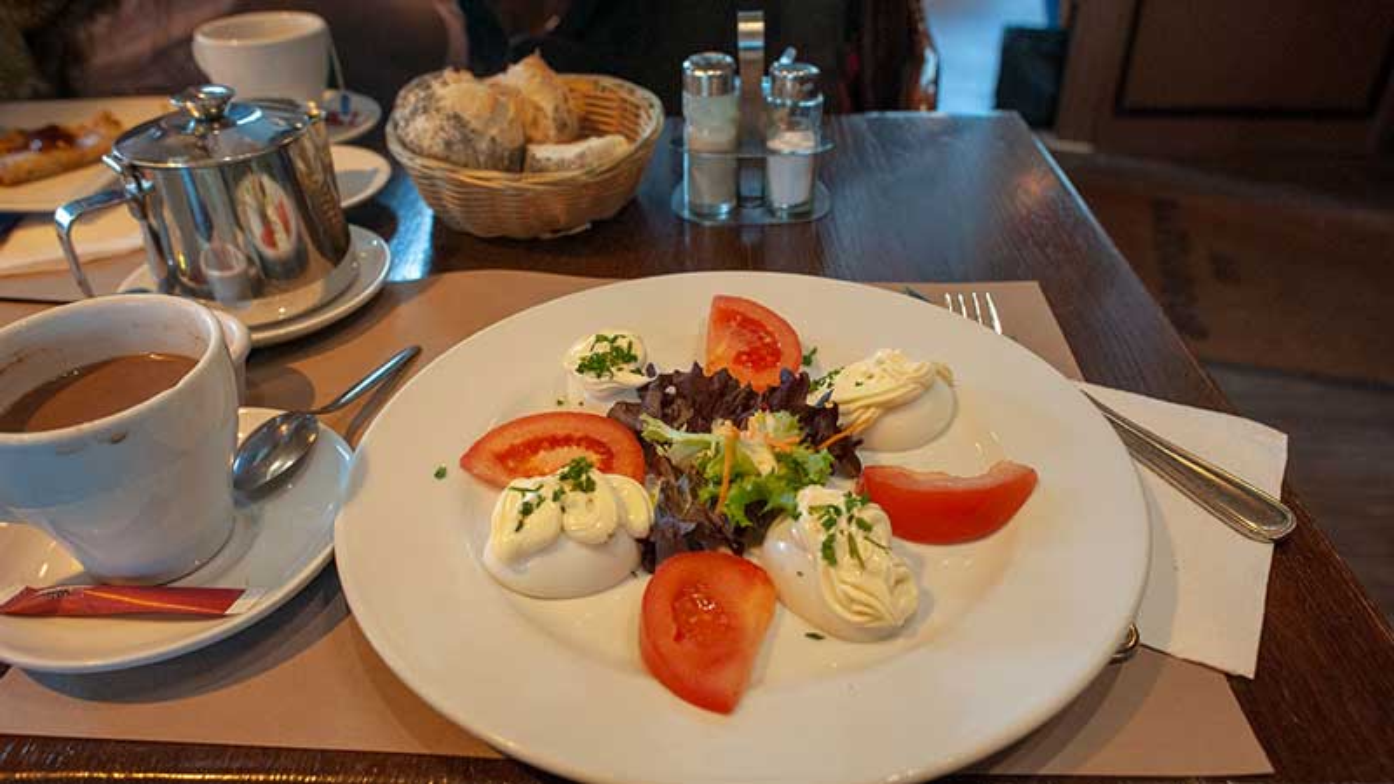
Query: In the real world, how wide is the stainless steel teapot? No need to be exact.
Result: 13 centimetres
Query: Of the stainless steel teapot and the wicker bread basket, which has the smaller depth?
Result: the stainless steel teapot
Query: Compute the depth of the small white plate at (323, 316) in camera coordinates. No need to be exact.
Result: 59 centimetres
Query: Before I go further, how long is the small white plate at (323, 316)? No need to be exact.
Result: 15 centimetres
Query: Estimate the mixed salad greens's real width, not how big it looks in the image. No need to be exact.
Result: 8 centimetres
